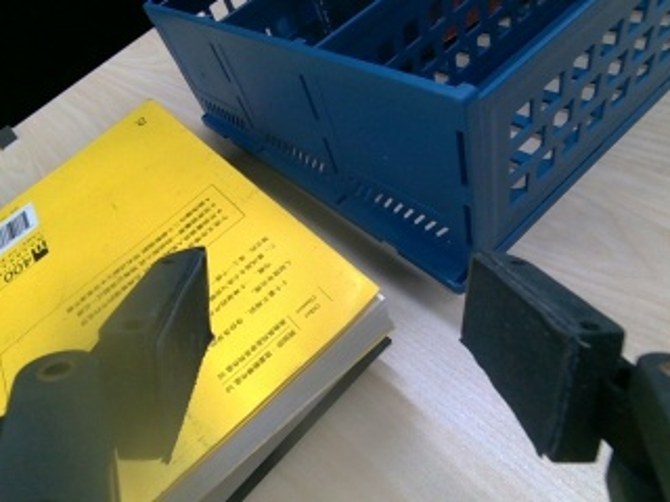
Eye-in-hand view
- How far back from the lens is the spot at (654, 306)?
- 18.4 centimetres.
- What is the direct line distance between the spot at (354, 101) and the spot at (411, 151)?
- 3.0 centimetres.
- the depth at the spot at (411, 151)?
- 17.6 centimetres.
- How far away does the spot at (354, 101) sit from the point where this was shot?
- 18.0 centimetres.
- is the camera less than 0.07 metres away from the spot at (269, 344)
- No.
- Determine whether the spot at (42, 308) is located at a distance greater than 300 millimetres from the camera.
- No.
